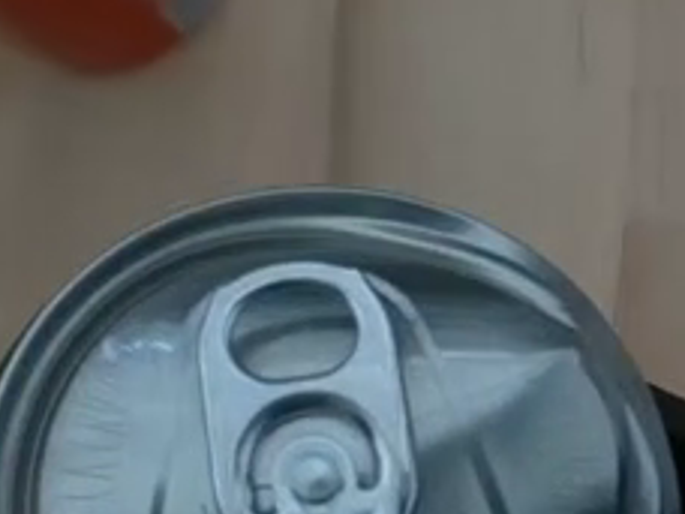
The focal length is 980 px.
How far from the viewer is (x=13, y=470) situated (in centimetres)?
6.8

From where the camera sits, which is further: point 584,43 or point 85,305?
point 584,43

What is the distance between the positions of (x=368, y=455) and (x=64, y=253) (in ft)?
0.616

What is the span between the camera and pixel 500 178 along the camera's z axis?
0.915 feet

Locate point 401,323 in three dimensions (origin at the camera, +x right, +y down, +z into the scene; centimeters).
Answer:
(0.4, 0.5, 7.5)

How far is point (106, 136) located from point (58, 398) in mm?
181

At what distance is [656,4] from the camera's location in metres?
0.278

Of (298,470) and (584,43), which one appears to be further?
(584,43)

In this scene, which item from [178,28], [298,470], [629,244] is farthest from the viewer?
[629,244]

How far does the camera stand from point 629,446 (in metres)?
0.075

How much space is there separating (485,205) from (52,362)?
0.217 m

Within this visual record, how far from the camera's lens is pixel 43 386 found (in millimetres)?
71

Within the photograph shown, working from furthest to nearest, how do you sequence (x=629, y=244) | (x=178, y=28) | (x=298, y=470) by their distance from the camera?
(x=629, y=244) → (x=178, y=28) → (x=298, y=470)

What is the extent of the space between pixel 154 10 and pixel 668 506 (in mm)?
171

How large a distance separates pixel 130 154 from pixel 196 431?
0.182 metres

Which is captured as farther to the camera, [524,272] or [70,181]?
[70,181]

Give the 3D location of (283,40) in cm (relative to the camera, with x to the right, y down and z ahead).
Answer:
(-1.5, -5.4, 24.2)

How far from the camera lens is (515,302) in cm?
7.9

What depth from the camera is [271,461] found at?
68 millimetres

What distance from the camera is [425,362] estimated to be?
0.074 m

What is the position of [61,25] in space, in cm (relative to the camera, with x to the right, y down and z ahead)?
(-5.9, -4.9, 19.8)

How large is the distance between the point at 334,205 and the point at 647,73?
21.7cm

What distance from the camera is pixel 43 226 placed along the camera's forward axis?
0.243m
